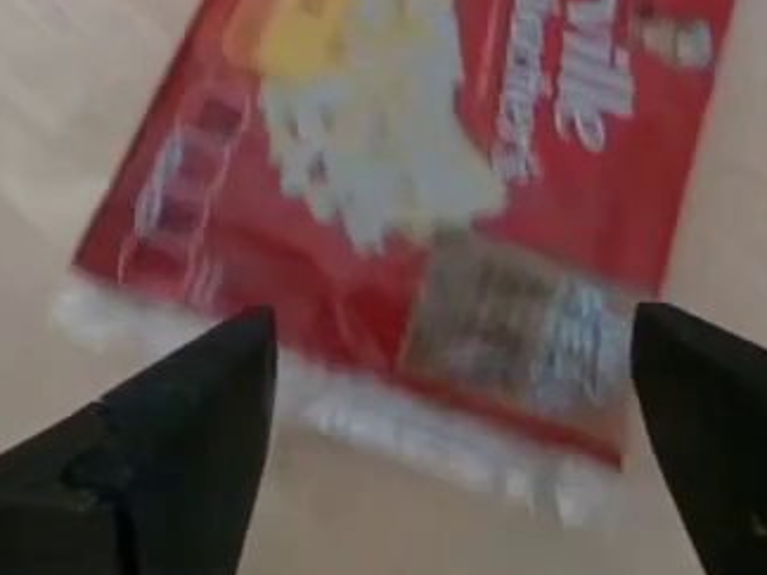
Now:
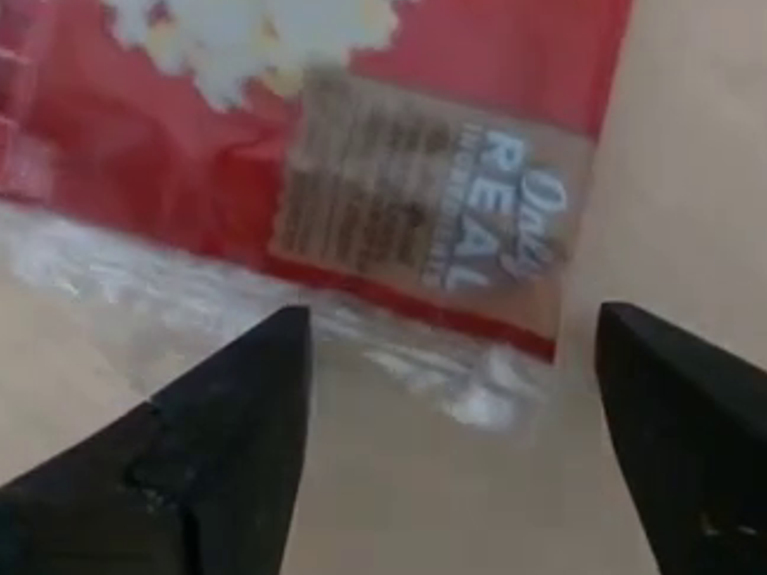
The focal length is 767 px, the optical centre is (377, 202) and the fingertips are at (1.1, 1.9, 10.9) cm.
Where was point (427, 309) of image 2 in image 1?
[519, 421]
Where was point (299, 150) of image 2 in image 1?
[425, 288]
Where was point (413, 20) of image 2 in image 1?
[519, 195]
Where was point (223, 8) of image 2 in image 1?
[369, 172]
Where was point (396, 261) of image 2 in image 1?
[497, 381]
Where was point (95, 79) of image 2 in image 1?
[261, 219]
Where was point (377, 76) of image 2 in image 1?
[490, 236]
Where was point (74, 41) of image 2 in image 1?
[246, 188]
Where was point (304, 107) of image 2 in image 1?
[431, 255]
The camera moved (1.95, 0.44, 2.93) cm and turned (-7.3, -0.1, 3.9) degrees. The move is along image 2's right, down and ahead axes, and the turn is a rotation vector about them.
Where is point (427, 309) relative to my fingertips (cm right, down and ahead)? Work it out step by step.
In image 1: (519, 421)
Lens distortion: small
Corrected for the turn = (519, 421) rotated by (7.3, 0.1, -3.9) degrees = (527, 309)
Parallax in x = 527 - 427 = 100 px
Pixels from centre = 527 - 377 = 150 px
Depth = (focal length * move right - pixels from centre * move ahead) / parallax = (767 * 1.95 - 150 * 2.93) / 100 = (1495.65 - 439.5) / 100 = 1056.15 / 100 = 10.6 cm
Right of the camera = (x - centre x) * depth / focal length = (427 - 377) * 10.6 / 767 = 0.7 cm
Down from the camera = (y - centre y) * depth / focal length = (309 - 202) * 10.6 / 767 = 1.5 cm
From the fingertips = (right, down, depth) - fingertips = (0.7, 1.5, 10.6) - (1.1, 1.9, 10.9) = (-0.4, -0.4, -0.3) cm
Would closing now pinch that exact spot? yes
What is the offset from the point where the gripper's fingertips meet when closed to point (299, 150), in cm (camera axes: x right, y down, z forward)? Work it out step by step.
In image 1: (425, 288)
Lens distortion: small
Corrected for the turn = (425, 288) rotated by (7.3, 0.1, -3.9) degrees = (428, 187)
Parallax in x = 428 - 299 = 129 px
Pixels from centre = 428 - 377 = 51 px
Depth = (focal length * move right - pixels from centre * move ahead) / parallax = (767 * 1.95 - 51 * 2.93) / 129 = (1495.65 - 149.43) / 129 = 1346.22 / 129 = 10.4 cm
Right of the camera = (x - centre x) * depth / focal length = (299 - 377) * 10.4 / 767 = -1.1 cm
Down from the camera = (y - centre y) * depth / focal length = (150 - 202) * 10.4 / 767 = -0.7 cm
From the fingertips = (right, down, depth) - fingertips = (-1.1, -0.7, 10.4) - (1.1, 1.9, 10.9) = (-2.2, -2.6, -0.5) cm
Would closing now pinch that exact spot? no
